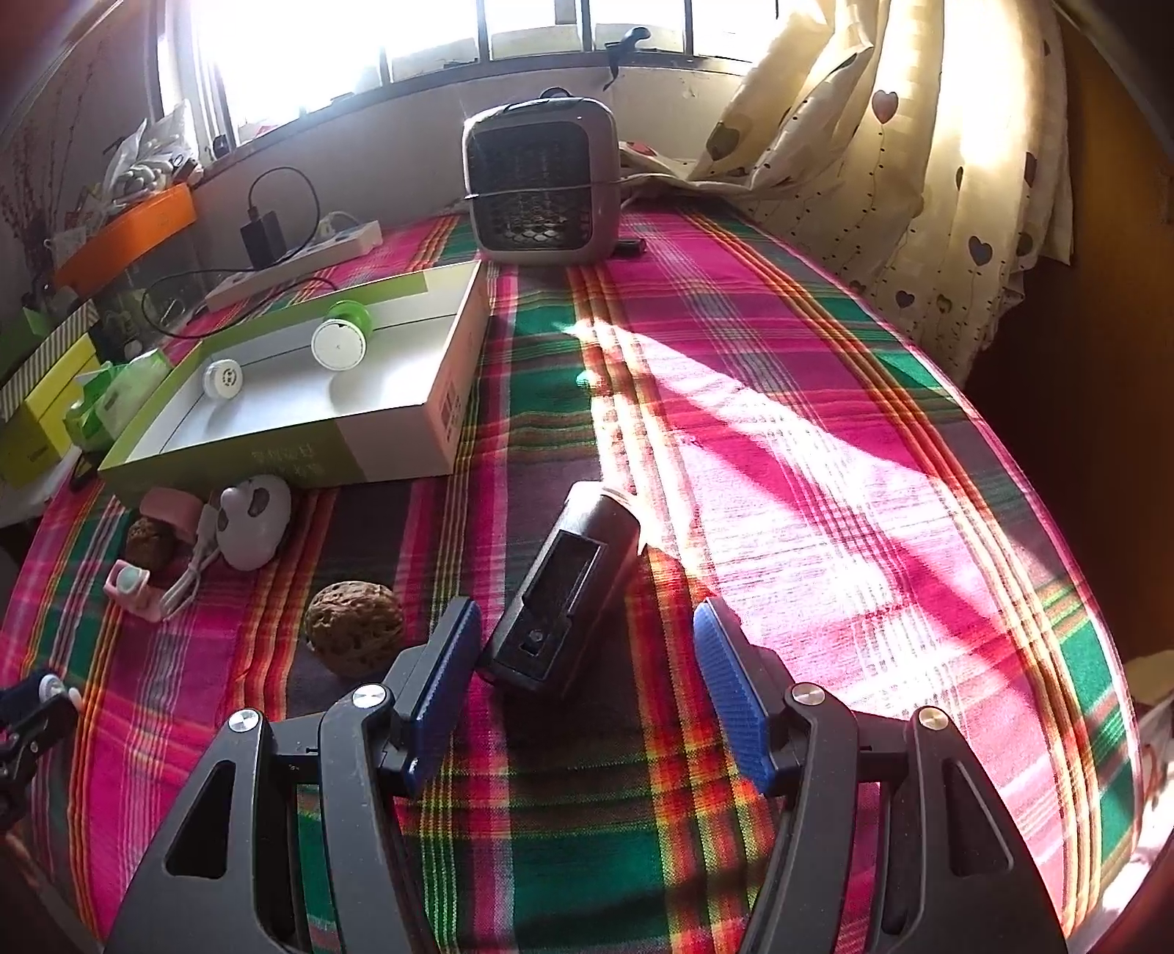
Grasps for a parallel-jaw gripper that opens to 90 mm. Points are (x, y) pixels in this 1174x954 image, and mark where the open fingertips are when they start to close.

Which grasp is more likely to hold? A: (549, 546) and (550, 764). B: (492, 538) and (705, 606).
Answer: B

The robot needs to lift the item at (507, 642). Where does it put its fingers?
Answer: [[506, 577], [649, 630]]

